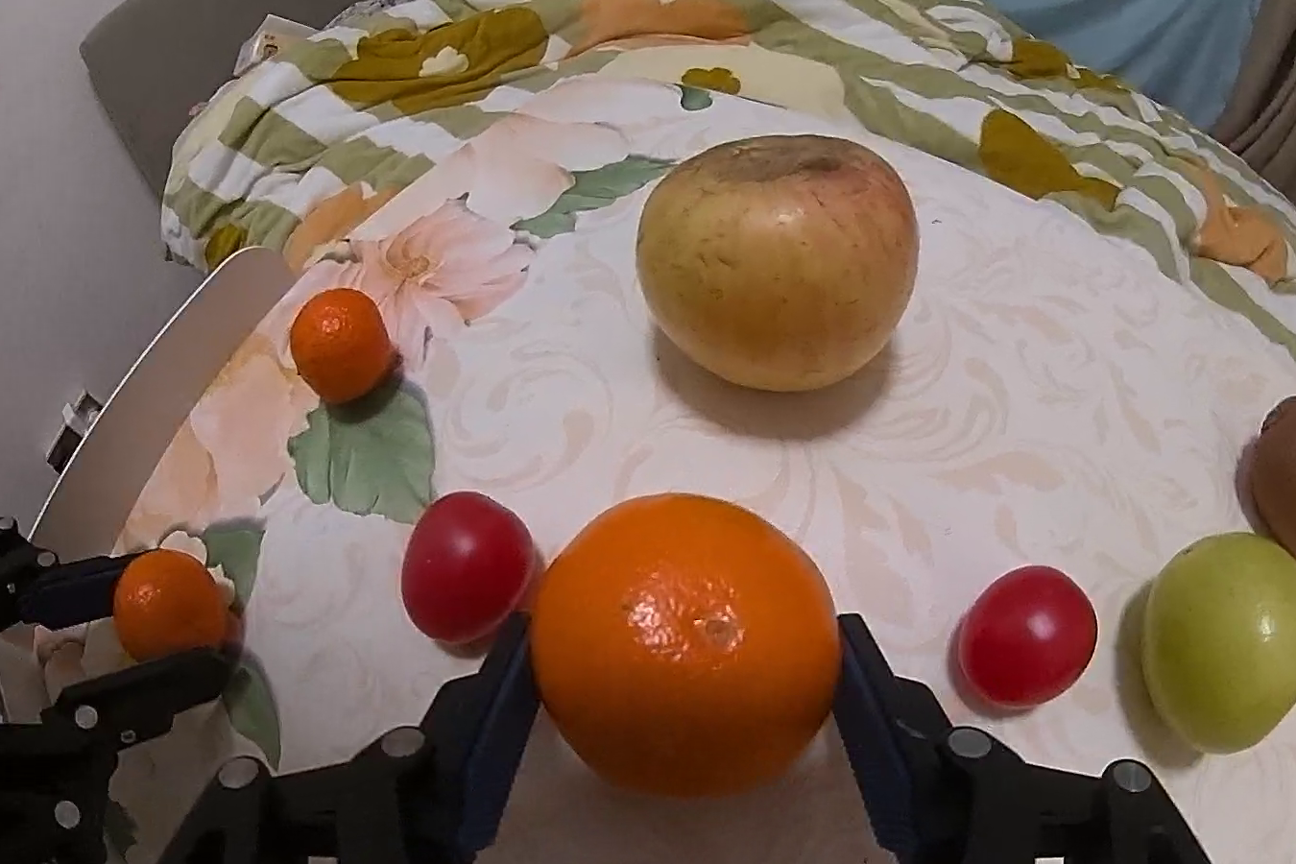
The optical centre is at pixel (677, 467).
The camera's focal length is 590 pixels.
<question>Give the 3D coordinates of the mandarin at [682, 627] relative to the camera origin, in centimeters, with the axis convention x right, y down, z forward.</question>
<answer>(0.0, 2.3, 9.1)</answer>
